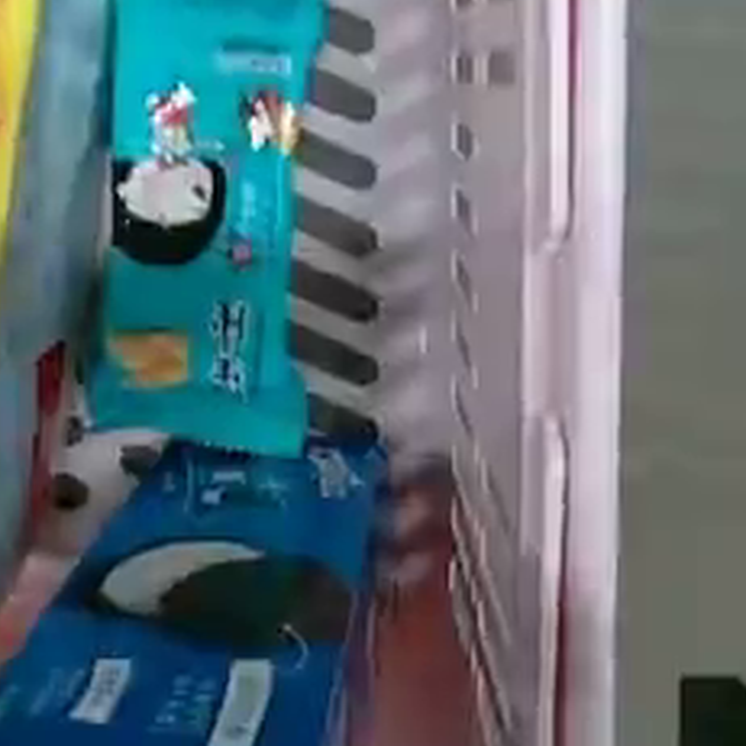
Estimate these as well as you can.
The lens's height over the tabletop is 342 millimetres.
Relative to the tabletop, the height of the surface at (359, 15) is 0 millimetres.
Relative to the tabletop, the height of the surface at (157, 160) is 37 millimetres.
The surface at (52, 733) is 160 millimetres above the tabletop.
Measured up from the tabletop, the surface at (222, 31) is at 34 millimetres.
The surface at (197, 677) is 141 millimetres above the tabletop.
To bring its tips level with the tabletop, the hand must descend 196 millimetres.
